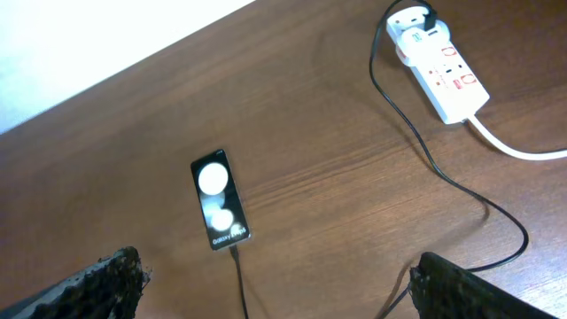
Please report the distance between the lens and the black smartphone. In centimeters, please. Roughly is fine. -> Approx. 48 cm
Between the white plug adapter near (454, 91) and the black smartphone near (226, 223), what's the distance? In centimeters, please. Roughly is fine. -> Approx. 41 cm
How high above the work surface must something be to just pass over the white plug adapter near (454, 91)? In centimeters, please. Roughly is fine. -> Approx. 6 cm
